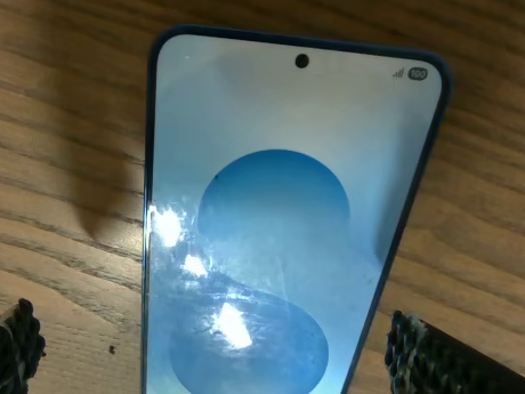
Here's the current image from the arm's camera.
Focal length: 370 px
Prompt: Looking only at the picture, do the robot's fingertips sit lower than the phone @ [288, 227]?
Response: Yes.

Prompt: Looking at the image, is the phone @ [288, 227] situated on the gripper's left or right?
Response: Right.

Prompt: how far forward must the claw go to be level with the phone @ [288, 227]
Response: ~2.3 cm.

